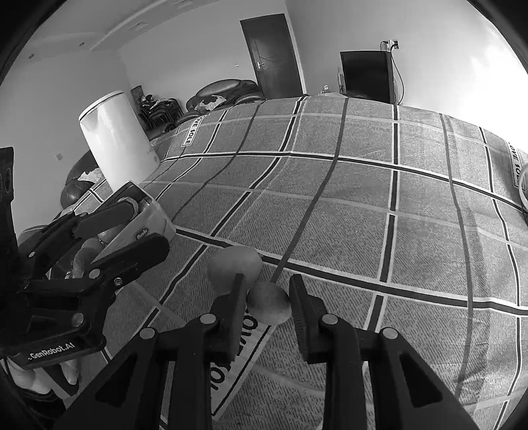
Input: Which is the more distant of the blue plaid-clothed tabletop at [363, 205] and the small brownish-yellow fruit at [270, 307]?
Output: The blue plaid-clothed tabletop
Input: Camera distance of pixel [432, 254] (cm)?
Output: 12.2 cm
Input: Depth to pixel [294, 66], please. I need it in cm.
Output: 314.6 cm
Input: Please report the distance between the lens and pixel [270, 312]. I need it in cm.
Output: 11.0 cm
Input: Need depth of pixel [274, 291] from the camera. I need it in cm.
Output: 11.3 cm
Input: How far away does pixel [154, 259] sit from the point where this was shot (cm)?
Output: 10.1 cm
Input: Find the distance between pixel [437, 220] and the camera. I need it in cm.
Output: 13.9 cm
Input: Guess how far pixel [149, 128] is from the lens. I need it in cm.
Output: 318.6 cm
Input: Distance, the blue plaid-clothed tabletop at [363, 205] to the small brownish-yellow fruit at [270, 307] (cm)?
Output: 13.1 cm
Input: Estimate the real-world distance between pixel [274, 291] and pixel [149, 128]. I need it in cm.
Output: 434.4 cm
